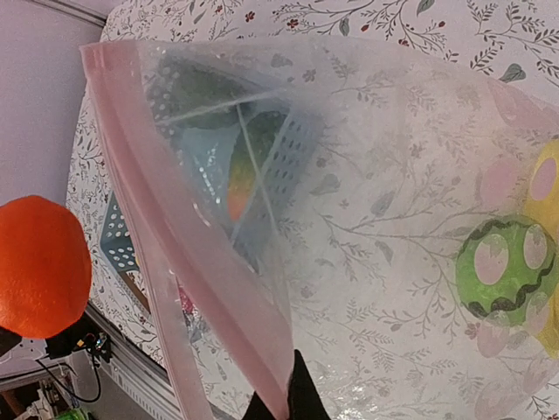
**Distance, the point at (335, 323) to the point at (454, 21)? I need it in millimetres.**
340 millimetres

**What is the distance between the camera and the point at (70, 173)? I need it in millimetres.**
609 millimetres

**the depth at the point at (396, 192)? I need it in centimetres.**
27 centimetres

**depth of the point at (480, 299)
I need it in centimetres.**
22 centimetres

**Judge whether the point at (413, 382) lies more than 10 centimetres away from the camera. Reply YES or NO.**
YES

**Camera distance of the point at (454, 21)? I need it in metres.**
0.23 metres

